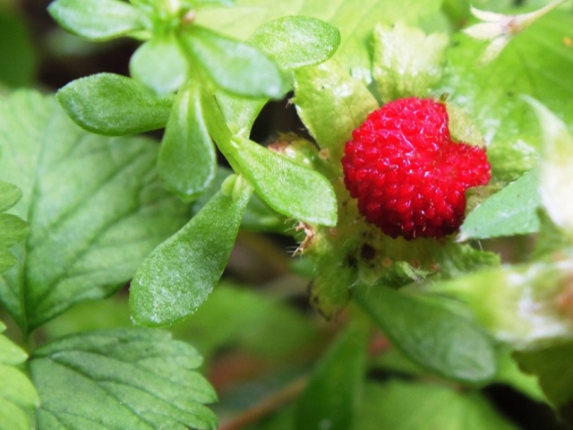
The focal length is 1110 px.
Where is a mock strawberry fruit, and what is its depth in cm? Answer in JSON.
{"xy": [412, 169], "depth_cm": 8.2}
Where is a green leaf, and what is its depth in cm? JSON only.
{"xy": [189, 262], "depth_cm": 8.2}
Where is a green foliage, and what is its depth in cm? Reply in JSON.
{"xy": [431, 334], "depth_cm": 10.1}
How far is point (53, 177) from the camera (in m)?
0.096
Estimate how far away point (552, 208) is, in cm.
6.6
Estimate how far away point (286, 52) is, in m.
0.081
